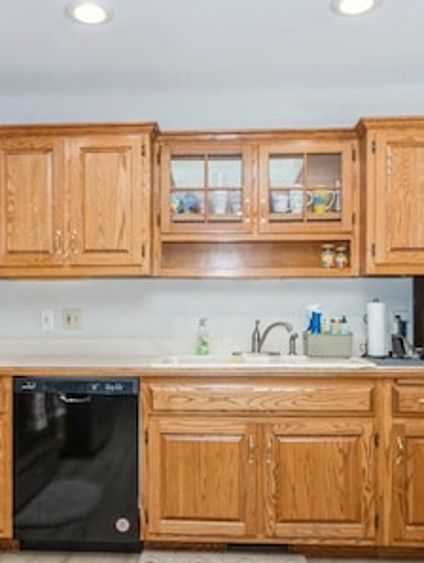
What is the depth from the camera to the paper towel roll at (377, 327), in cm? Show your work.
Edge pixels: (377, 298), (378, 357)
Real size parallel to the image plane ≈ 32.4 cm
Apparent size = √((378 − 377)² + (357 − 298)²) = 59 px
Focal length ≈ 530 px
Depth = focal length × real size ÷ apparent size = 530 × 32.4 ÷ 59 = 291.1 cm
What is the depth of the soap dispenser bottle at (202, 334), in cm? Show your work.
Edge pixels: (202, 318), (202, 355)
Real size parallel to the image plane ≈ 21.8 cm
Apparent size = 355 − 318 = 37 px
Depth = focal length × real size ÷ apparent size = 530 × 21.8 ÷ 37 = 312.3 cm
